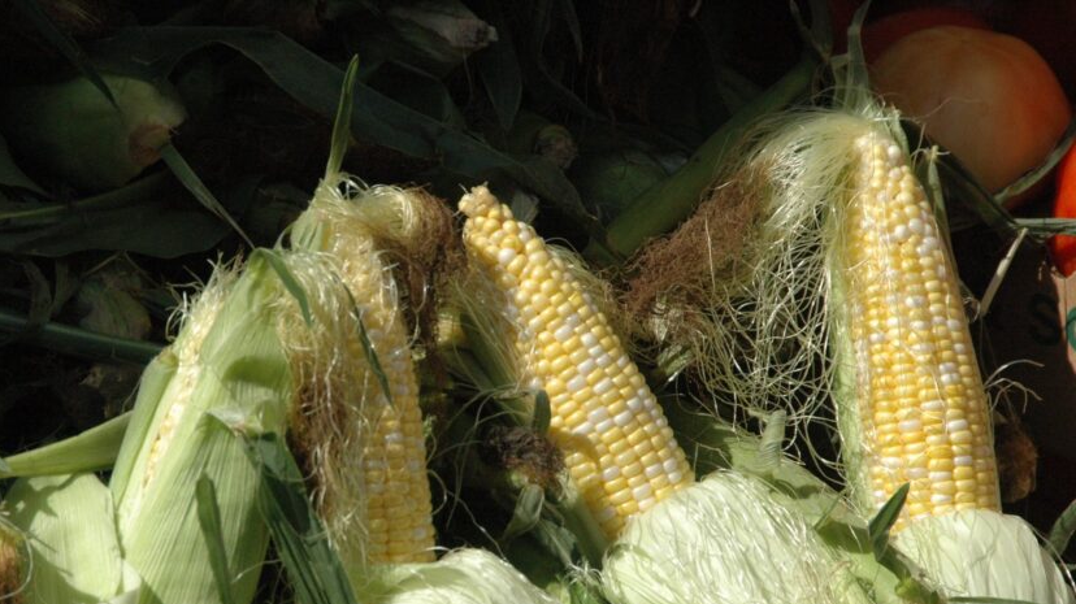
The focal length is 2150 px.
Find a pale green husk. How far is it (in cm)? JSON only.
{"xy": [177, 541], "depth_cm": 53.3}
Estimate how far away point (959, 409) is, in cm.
62.7
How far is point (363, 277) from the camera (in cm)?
57.2
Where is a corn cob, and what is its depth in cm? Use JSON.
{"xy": [711, 544], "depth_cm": 57.9}
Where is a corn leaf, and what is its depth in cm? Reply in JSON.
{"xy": [328, 101], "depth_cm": 63.4}
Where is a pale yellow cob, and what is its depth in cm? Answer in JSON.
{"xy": [910, 347], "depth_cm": 63.0}
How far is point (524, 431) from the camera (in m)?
0.591
